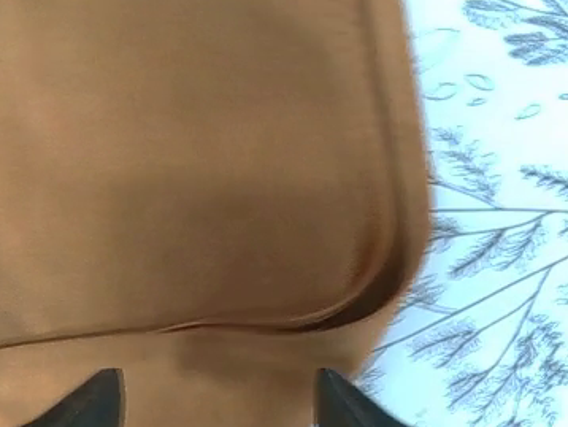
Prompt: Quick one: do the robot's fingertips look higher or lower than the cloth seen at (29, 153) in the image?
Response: lower

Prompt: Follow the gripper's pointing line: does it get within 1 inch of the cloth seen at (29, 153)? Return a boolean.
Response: false

